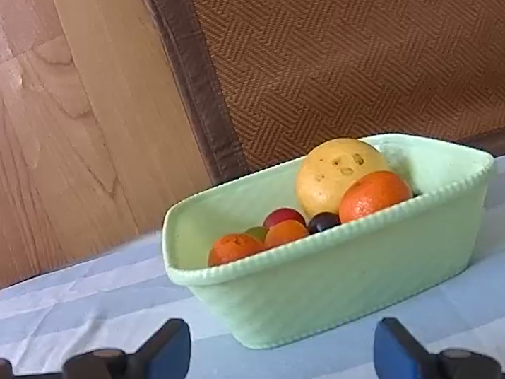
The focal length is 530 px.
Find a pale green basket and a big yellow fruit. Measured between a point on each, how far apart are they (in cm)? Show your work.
Pale green basket: at (309, 286), depth ≈ 23.3 cm
Big yellow fruit: at (336, 164), depth ≈ 33.4 cm
Offset across the image ≈ 6.6 cm
Depth offset = 33.4 − 23.3 = 10.1 cm
Distance = √(offset across the image² + depth offset²) = √(6.6² + 10.1²) = 12.1 cm
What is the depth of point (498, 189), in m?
0.349
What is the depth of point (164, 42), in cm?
46.1
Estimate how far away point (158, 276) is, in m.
0.398
